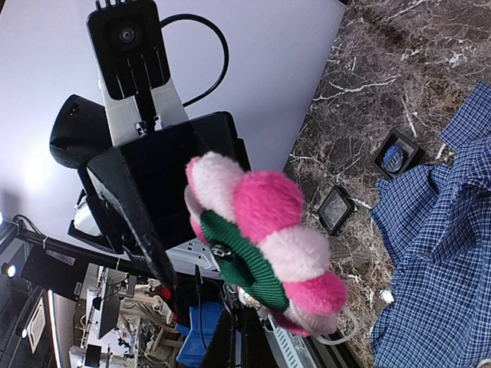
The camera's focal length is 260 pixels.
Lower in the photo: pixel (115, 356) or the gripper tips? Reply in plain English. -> In the photo, pixel (115, 356) appears lower than the gripper tips.
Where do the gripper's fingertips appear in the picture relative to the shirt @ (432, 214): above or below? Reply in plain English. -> The gripper's fingertips appear below the shirt @ (432, 214) in the picture.
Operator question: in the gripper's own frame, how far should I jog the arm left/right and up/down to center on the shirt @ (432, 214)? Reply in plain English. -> It's 0.198 m right and 0.035 m down in the gripper's frame.
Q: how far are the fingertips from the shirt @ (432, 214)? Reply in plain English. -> 0.236 m in a straight line.
